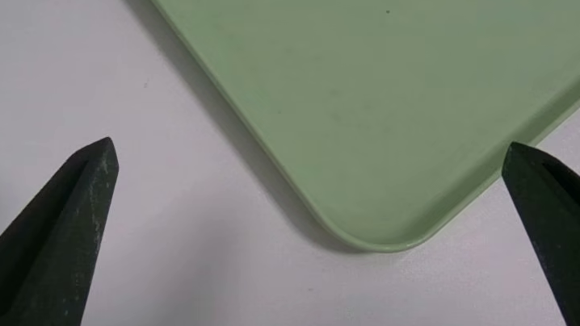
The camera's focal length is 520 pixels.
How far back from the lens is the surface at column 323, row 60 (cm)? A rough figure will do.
Around 23 cm
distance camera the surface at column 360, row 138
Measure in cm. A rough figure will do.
Around 23 cm
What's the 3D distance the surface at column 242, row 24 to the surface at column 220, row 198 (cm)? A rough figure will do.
Around 8 cm
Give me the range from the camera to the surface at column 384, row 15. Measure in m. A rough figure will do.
Around 0.24 m
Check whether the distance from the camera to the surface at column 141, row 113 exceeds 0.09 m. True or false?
True
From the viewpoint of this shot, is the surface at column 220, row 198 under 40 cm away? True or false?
True
